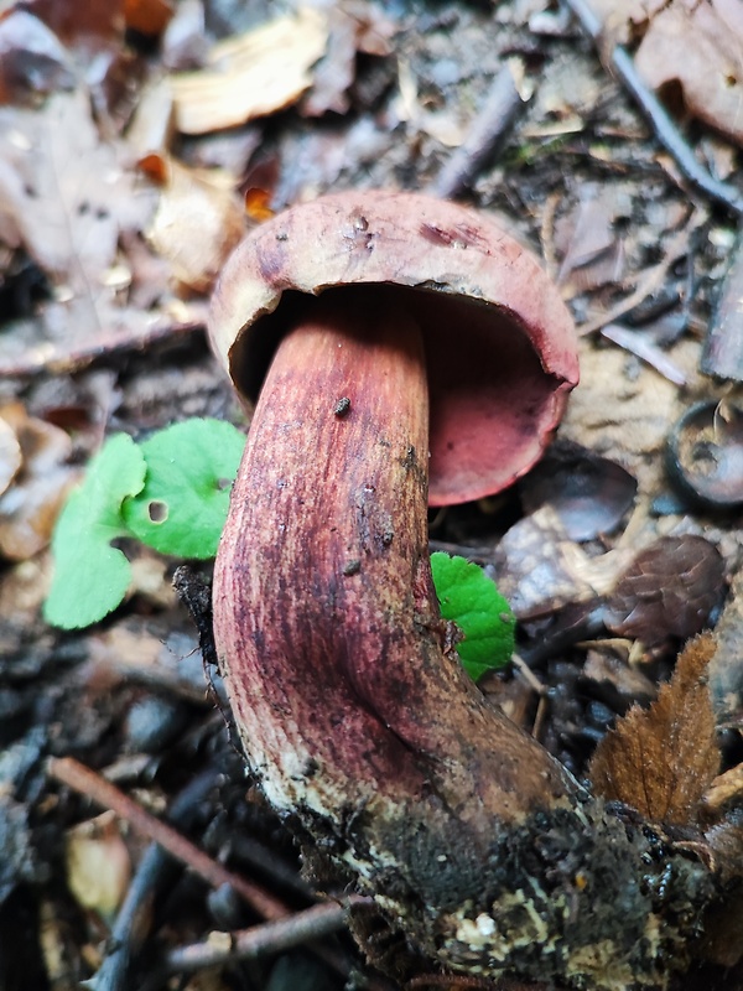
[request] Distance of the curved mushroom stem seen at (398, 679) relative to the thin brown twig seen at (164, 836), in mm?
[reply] 53 millimeters
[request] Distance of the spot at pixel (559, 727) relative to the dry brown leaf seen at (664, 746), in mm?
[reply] 21 millimeters
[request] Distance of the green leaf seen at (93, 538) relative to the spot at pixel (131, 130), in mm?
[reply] 114 millimeters
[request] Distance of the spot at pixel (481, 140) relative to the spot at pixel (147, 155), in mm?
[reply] 77 millimeters
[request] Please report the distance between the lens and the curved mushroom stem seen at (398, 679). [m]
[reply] 0.124 meters
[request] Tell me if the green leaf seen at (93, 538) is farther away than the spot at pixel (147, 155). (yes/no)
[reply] no
